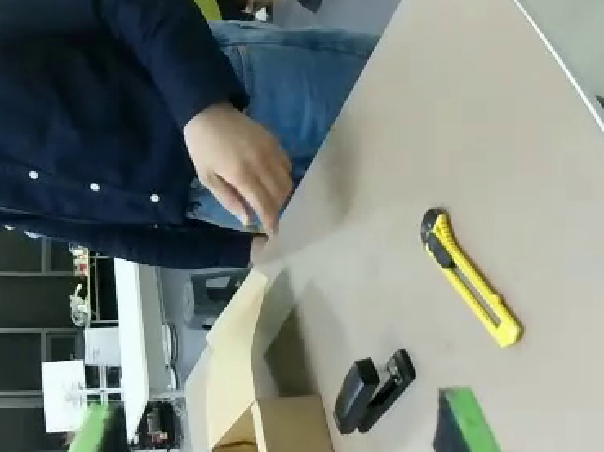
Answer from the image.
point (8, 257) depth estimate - 673.8 centimeters
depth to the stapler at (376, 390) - 54.7 centimeters
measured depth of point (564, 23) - 132.0 centimeters
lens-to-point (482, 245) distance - 45.5 centimeters
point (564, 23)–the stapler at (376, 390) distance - 117.5 centimeters
